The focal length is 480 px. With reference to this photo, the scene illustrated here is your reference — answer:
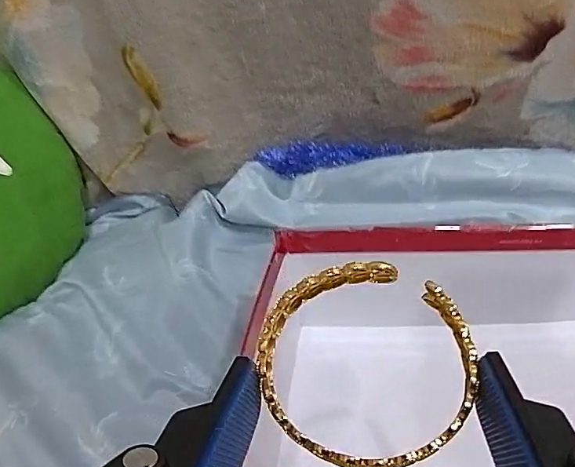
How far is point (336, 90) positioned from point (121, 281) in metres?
0.261

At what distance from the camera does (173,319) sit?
0.379 meters

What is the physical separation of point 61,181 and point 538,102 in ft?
1.579

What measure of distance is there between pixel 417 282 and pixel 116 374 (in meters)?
0.238

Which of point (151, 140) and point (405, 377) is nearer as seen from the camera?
point (405, 377)

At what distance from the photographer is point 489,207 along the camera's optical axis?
16.16 inches

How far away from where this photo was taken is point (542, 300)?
31.7cm

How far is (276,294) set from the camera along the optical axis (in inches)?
11.87

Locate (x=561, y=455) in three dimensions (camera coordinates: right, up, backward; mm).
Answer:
(46, -39, -67)

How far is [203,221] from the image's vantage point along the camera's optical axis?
0.454m

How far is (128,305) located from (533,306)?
327mm

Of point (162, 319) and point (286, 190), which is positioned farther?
point (286, 190)

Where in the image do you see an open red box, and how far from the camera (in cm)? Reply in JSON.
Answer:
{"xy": [481, 237], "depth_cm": 29.7}

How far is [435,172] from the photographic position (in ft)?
1.385

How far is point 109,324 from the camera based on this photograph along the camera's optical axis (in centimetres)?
38.7

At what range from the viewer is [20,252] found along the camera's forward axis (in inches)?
16.97

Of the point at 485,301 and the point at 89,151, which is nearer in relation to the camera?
the point at 485,301

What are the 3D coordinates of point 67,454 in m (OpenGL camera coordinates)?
(-0.161, -0.153, -0.293)

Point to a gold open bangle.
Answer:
(363,459)
